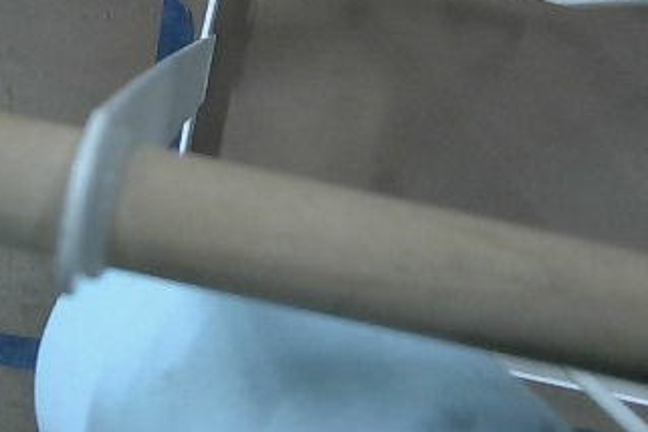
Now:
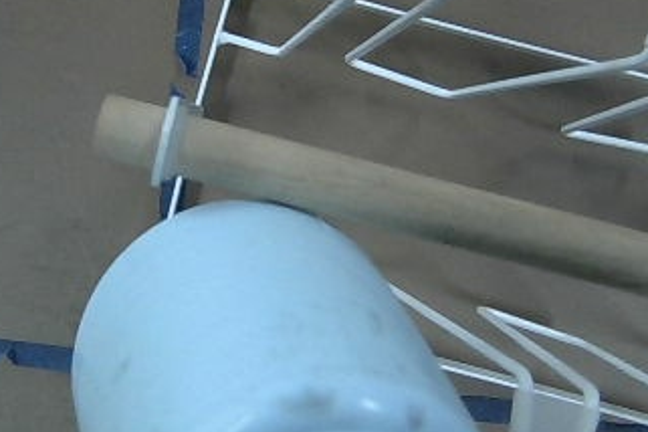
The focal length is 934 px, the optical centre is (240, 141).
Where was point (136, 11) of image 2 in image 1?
out of view
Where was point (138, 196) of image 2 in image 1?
hidden
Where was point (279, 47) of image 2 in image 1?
out of view
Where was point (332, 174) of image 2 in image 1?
[420, 248]
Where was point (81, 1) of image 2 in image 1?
out of view
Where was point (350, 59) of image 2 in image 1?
out of view
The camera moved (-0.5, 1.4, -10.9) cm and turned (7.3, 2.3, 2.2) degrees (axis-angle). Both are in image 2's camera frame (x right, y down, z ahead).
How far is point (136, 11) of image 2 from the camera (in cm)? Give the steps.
In image 1: out of view, so can't triangulate
Estimated depth ≈ 37.2 cm
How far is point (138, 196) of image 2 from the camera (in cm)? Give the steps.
In image 1: hidden, so can't triangulate
Estimated depth ≈ 37.4 cm
